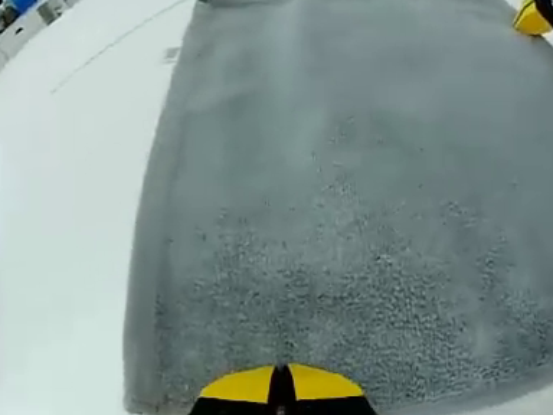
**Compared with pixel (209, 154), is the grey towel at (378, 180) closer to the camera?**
yes

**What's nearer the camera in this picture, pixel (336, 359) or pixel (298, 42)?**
pixel (336, 359)

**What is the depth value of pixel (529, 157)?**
12.7 cm

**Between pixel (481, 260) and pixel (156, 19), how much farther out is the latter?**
20.7 cm

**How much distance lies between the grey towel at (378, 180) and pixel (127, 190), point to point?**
15.1 cm

